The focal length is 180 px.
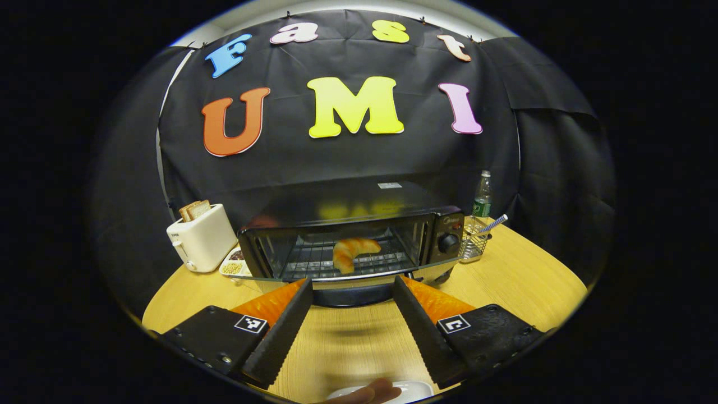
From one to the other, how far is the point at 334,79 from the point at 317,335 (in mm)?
830

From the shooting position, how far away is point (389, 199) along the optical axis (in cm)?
29.4

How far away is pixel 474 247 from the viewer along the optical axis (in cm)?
33.4

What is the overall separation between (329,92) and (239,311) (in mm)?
705

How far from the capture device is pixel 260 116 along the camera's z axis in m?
0.50

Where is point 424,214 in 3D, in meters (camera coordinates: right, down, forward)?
(0.088, 0.013, 0.222)

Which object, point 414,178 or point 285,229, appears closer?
point 285,229

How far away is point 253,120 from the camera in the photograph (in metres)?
0.50

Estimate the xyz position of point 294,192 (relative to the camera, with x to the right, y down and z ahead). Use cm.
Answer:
(-21.7, -5.5, 59.5)

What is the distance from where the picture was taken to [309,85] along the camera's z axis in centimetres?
50.1

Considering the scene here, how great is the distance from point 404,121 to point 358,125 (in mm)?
174

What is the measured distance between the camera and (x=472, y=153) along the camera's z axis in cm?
59.5

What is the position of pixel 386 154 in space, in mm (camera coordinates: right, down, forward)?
(108, -209, 613)

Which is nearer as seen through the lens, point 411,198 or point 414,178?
point 411,198

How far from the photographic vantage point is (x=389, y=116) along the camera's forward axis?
577 mm

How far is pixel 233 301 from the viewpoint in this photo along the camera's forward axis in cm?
25.5

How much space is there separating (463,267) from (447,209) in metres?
0.22

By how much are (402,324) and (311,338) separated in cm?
14.8

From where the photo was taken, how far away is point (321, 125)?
55.9 centimetres

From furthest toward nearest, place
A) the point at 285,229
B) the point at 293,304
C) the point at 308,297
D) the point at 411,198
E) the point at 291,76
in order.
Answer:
the point at 291,76 → the point at 411,198 → the point at 285,229 → the point at 308,297 → the point at 293,304

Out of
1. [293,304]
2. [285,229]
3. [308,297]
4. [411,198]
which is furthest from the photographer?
[411,198]

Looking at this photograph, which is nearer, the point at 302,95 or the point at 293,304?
the point at 293,304

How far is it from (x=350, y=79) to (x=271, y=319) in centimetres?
77.3
